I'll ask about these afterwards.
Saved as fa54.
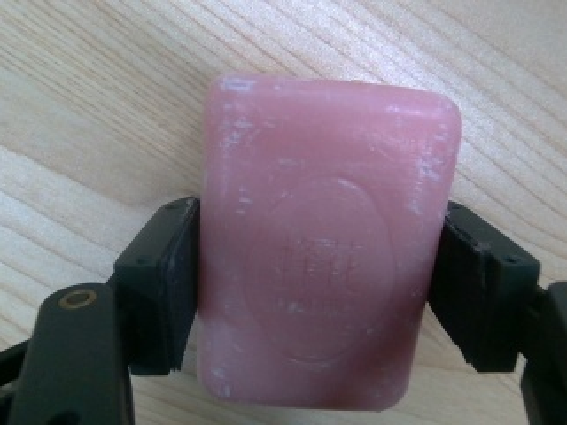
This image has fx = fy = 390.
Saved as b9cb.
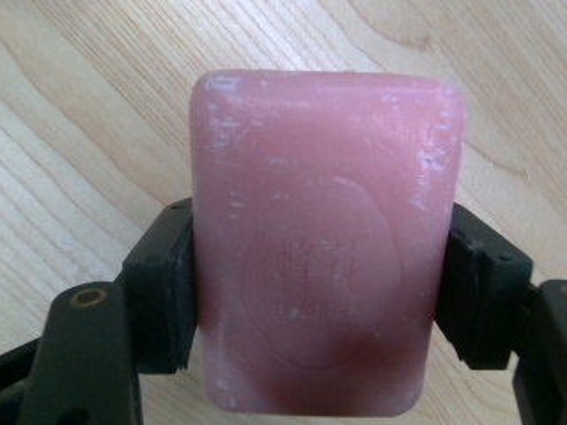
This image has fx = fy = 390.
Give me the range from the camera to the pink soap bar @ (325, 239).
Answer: 6.3 centimetres
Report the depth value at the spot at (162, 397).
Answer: 15.7 centimetres
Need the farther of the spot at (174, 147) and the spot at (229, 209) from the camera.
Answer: The spot at (174, 147)
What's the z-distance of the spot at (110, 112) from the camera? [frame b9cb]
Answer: 13.6 centimetres
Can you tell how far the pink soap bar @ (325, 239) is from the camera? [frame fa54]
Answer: 6.9 centimetres
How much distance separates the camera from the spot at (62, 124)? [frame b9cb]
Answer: 13.5 centimetres
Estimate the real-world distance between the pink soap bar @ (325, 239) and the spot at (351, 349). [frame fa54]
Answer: 2.4 centimetres
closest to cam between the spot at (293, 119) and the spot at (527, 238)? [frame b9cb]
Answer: The spot at (293, 119)
